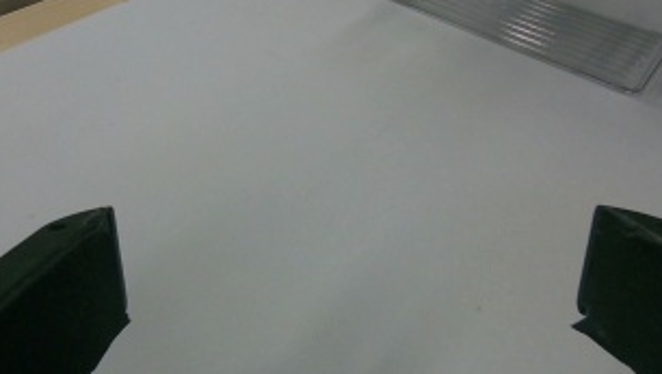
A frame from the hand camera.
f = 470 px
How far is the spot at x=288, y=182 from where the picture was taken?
approximately 26.0 centimetres
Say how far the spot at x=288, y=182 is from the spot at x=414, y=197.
approximately 6.9 centimetres
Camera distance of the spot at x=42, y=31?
approximately 38.0 centimetres
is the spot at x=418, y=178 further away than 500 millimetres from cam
no
